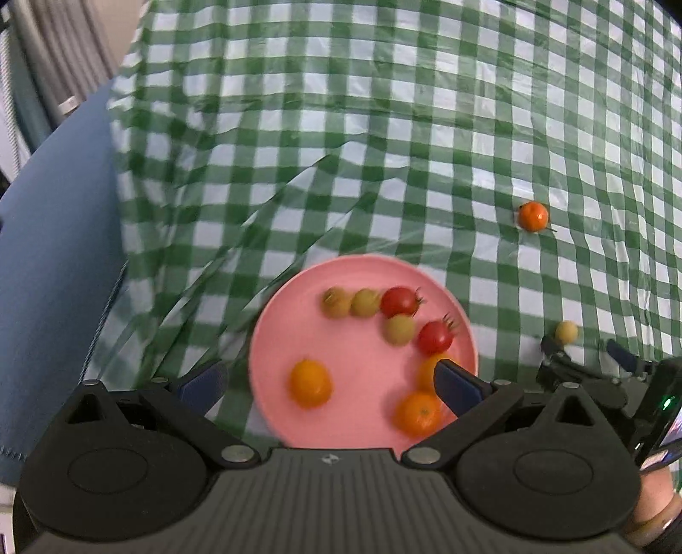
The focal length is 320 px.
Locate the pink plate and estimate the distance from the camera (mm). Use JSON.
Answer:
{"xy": [362, 431], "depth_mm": 247}

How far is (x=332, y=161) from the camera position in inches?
14.96

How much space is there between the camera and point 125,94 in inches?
10.54

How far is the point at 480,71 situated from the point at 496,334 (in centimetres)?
36.4

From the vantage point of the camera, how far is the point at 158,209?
12.12 inches

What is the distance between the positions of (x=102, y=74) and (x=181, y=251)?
2.423 feet

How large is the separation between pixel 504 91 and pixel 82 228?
0.550 metres

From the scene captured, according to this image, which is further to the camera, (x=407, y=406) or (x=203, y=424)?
(x=407, y=406)

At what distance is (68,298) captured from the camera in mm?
215

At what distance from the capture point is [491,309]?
302 mm

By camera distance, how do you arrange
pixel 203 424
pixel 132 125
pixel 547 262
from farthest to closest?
pixel 547 262 → pixel 132 125 → pixel 203 424

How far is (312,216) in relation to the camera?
1.175 feet

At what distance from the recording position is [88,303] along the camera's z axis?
0.242 meters

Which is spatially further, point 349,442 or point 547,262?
point 547,262

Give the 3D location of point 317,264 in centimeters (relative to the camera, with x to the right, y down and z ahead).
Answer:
(-1.4, -1.9, 30.1)

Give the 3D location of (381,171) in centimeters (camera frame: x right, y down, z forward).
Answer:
(6.4, -14.6, 38.7)

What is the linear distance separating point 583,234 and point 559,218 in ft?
0.151

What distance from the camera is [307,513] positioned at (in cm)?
4.3
